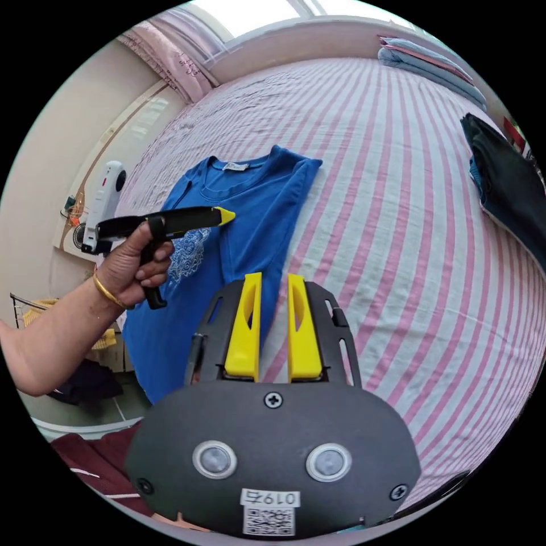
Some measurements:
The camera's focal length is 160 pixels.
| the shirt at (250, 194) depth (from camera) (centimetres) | 27.8 |
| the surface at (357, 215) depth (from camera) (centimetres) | 19.5 |
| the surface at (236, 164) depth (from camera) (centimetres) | 32.4 |
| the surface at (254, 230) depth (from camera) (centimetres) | 25.5 |
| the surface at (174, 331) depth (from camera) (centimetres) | 29.5 |
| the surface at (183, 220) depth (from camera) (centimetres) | 19.6 |
